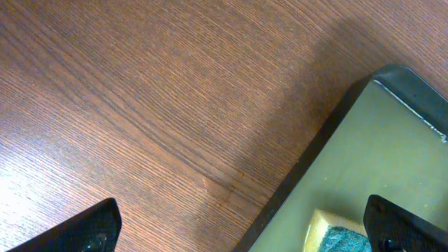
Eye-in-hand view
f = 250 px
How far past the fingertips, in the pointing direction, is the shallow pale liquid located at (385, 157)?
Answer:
13.2 centimeters
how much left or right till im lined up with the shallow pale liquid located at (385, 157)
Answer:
right 13.8 centimeters
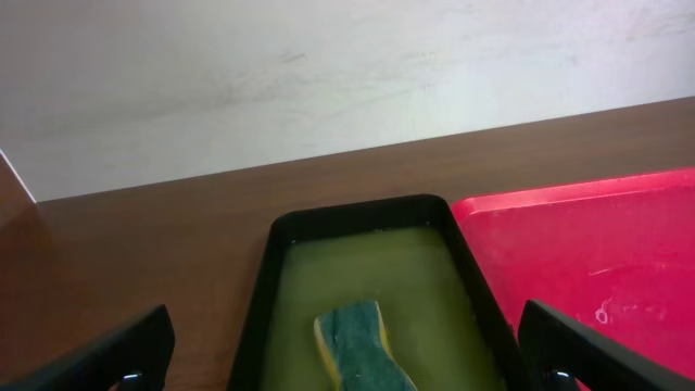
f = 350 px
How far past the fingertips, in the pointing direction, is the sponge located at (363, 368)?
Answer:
8.8 centimeters
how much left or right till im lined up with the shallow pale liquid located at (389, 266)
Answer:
right 4.0 centimeters
